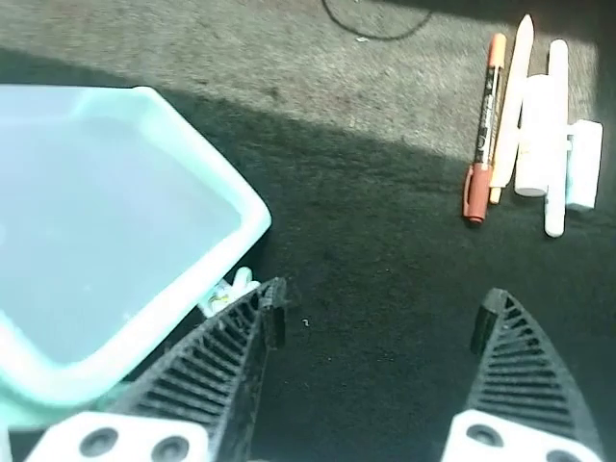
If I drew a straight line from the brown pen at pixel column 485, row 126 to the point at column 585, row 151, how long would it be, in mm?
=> The distance is about 70 millimeters.
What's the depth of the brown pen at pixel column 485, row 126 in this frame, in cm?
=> Approximately 31.8 centimeters.
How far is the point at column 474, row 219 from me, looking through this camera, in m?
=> Depth: 0.304 meters.
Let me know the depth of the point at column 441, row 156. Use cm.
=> The camera is 31.5 centimeters from the point at column 441, row 156.
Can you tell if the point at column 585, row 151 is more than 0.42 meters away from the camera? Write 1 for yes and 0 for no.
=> 0
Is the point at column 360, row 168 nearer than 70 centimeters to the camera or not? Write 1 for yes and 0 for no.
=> 1
